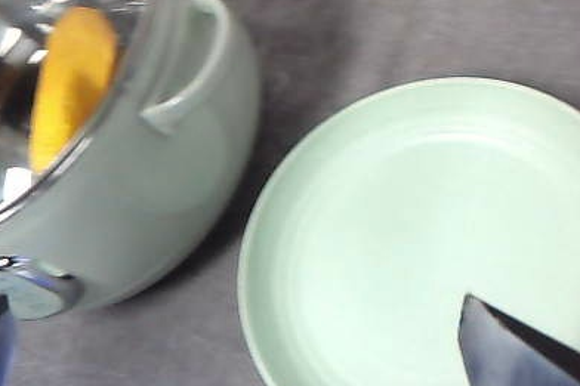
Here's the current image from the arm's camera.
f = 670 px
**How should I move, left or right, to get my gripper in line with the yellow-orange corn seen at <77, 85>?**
Left

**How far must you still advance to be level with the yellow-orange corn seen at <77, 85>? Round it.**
30 centimetres

